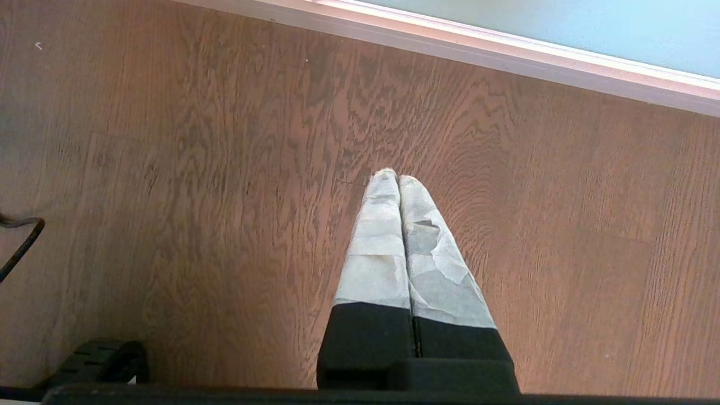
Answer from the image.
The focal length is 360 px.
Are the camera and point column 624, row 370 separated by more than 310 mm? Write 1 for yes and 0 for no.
1
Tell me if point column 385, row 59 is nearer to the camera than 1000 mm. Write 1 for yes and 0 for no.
1
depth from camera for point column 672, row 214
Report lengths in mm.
551 mm.
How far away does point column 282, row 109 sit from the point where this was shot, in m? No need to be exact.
0.54 m.
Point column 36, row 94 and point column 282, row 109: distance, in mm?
364 mm.
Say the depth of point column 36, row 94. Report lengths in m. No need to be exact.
0.54 m.
